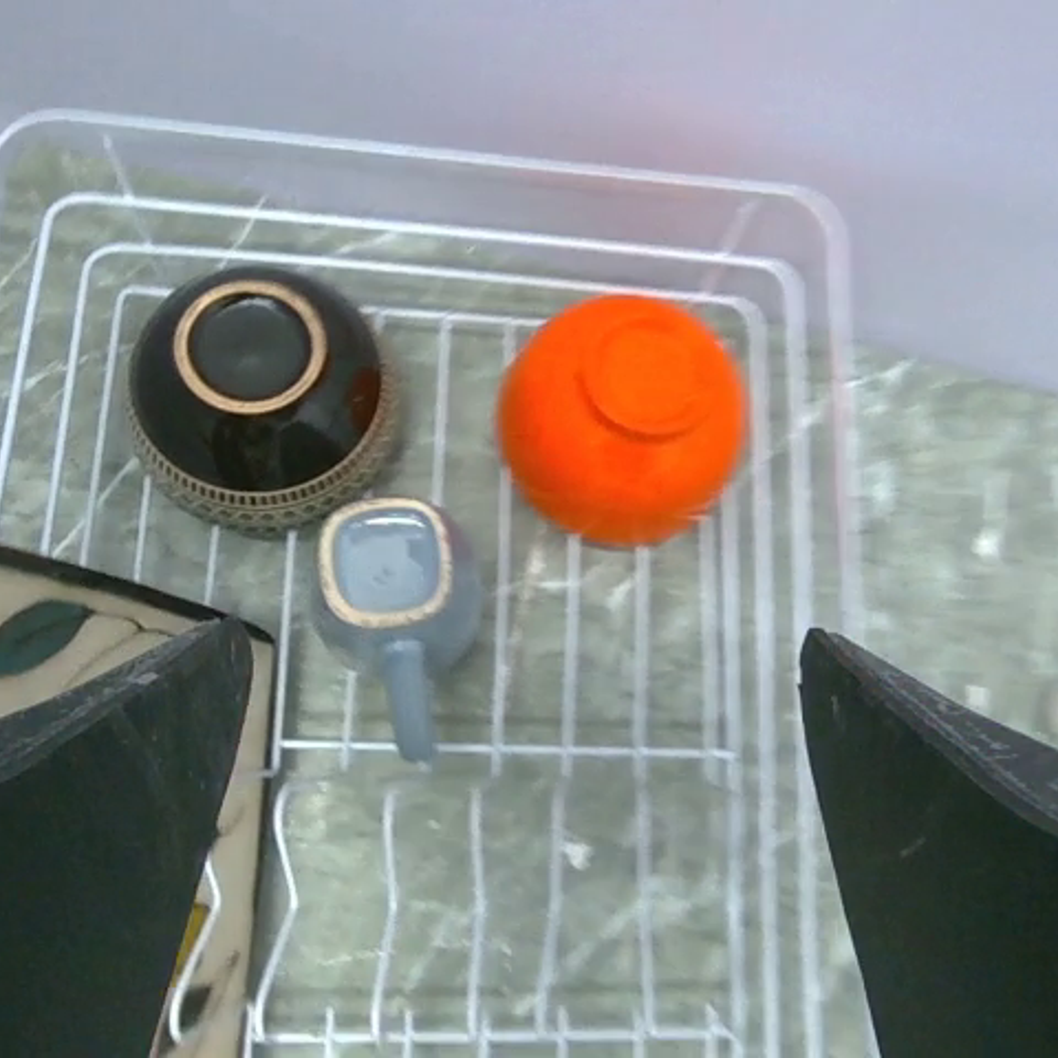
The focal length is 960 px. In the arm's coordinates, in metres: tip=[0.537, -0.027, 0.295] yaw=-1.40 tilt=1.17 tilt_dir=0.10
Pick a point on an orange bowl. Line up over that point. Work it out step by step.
Orange bowl: at (624, 391)
Going straight down, the gripper lands at: (438, 748)
Error right in the picture ≈ 0.061 m
Error up in the picture ≈ 0.132 m
Picture right, in the arm's axes = (cos(yaw), sin(yaw)) = (cos(-1.40), sin(-1.40)) = (0.170, -0.985)
Picture up, in the arm's axes = (-sin(yaw), cos(yaw)) = (0.985, 0.170)
Move = error right × picture right + error up × picture up = 0.061 × (0.170, -0.985) + 0.132 × (0.985, 0.170) = (0.140, -0.038) m
New position = tip + move = (0.537, -0.027) + (0.140, -0.038) = (0.677, -0.065) m
Length of the move = √(0.140² + (-0.038)²) = 0.145 m
Lined up before moving (within 0.02 m)? 0.145 ≥ 0.02, so no
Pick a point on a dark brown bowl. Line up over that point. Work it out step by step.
Dark brown bowl: at (263, 380)
Going straight down, the gripper lands at: (438, 748)
Error right in the picture ≈ -0.075 m
Error up in the picture ≈ 0.125 m
Picture right, in the arm's axes = (cos(yaw), sin(yaw)) = (cos(-1.40), sin(-1.40)) = (0.170, -0.985)
Picture up, in the arm's axes = (-sin(yaw), cos(yaw)) = (0.985, 0.170)
Move = error right × picture right + error up × picture up = -0.075 × (0.170, -0.985) + 0.125 × (0.985, 0.170) = (0.110, 0.095) m
New position = tip + move = (0.537, -0.027) + (0.110, 0.095) = (0.647, 0.068) m
Length of the move = √(0.110² + 0.095²) = 0.145 m
Lined up before moving (within 0.02 m)? 0.145 ≥ 0.02, so no
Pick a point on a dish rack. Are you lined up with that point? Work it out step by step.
Dish rack: at (560, 893)
Going straight down, the gripper lands at: (438, 748)
Error right in the picture ≈ 0.055 m
Error up in the picture ≈ -0.059 m
Picture right, in the arm's axes = (cos(yaw), sin(yaw)) = (cos(-1.40), sin(-1.40)) = (0.170, -0.985)
Picture up, in the arm's axes = (-sin(yaw), cos(yaw)) = (0.985, 0.170)
Move = error right × picture right + error up × picture up = 0.055 × (0.170, -0.985) + (-0.059) × (0.985, 0.170) = (-0.049, -0.064) m
New position = tip + move = (0.537, -0.027) + (-0.049, -0.064) = (0.488, -0.091) m
Length of the move = √((-0.049)² + (-0.064)²) = 0.081 m
Lined up (within 0.02 m)? 0.081 ≥ 0.02, so no
